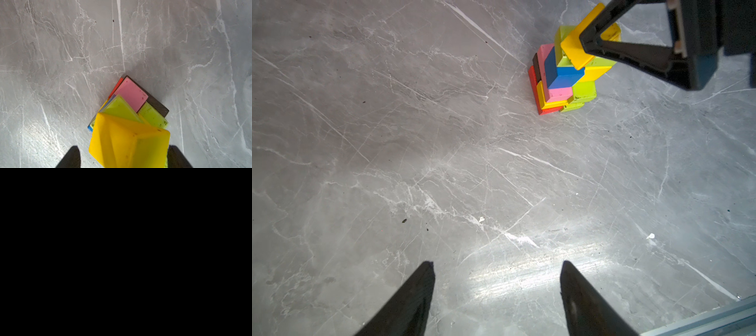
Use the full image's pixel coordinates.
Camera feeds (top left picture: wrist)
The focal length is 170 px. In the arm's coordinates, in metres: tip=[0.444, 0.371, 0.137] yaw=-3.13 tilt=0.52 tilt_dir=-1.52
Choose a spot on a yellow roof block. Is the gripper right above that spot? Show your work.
Yellow roof block: pixel (129, 154)
Where the gripper would land: (122, 153)
Gap right in the picture ≈ 0.004 m
Gap up in the picture ≈ 0.000 m
Picture right, in the arm's axes = (cos(yaw), sin(yaw)) = (cos(-3.13), sin(-3.13)) = (-1.000, -0.012)
Picture up, in the arm's axes = (-sin(yaw), cos(yaw)) = (0.012, -1.000)
Move = gap right * picture right + gap up * picture up = 0.004 * (-1.000, -0.012) + 0.000 * (0.012, -1.000) = (-0.004, 0.000) m
Target = tip + move = (0.444, 0.371) + (-0.004, 0.000) = (0.440, 0.371) m
Distance to move = sqrt((-0.004)^2 + 0.000^2) = 0.004 m
Lined up (within 0.02 m)? 0.004 < 0.02, so yes
